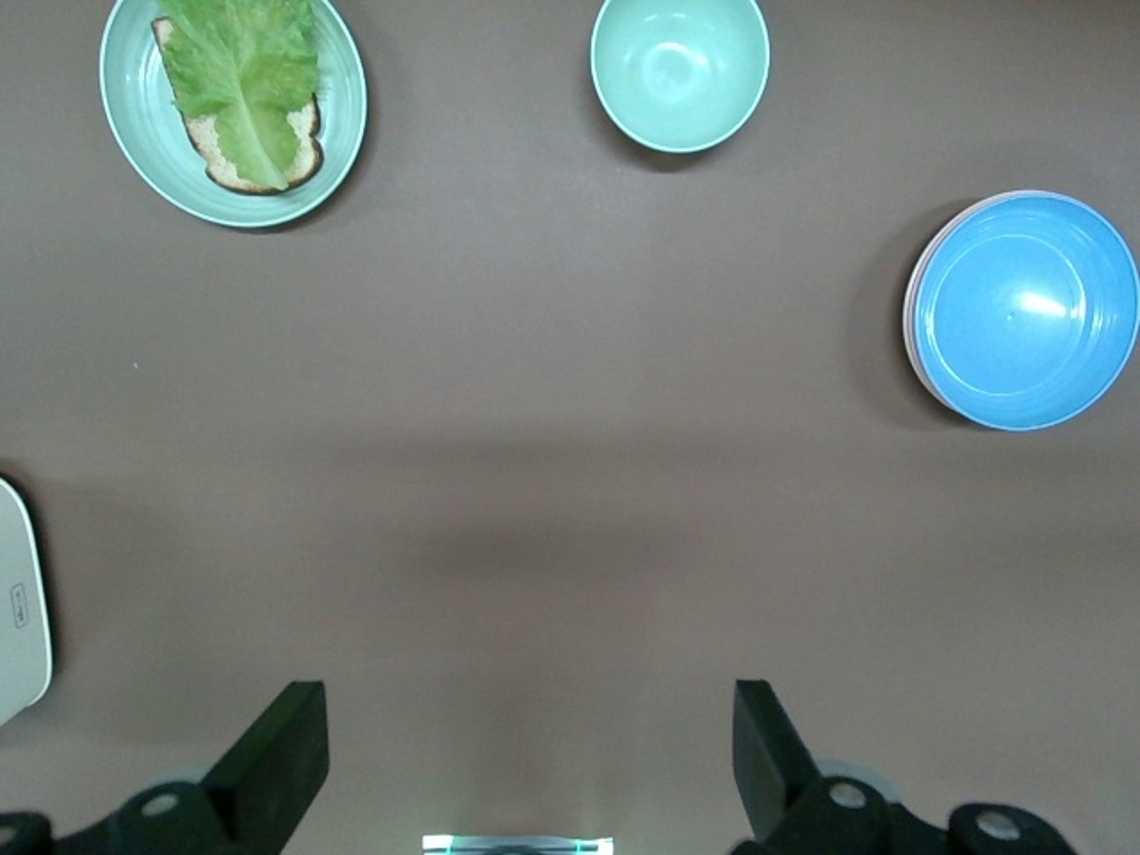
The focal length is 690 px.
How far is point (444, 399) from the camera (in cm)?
60.5
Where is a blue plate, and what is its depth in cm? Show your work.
Location: (1026, 310)
Opposite edges: (1020, 191), (1020, 430)
Size in the image = 430 − 191 = 239 px
Physical size ≈ 20.6 cm
Distance = focal length × physical size / size in the image = 690 × 20.6 / 239 = 59.5 cm
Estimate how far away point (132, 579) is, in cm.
62.6
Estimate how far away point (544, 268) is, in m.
0.587
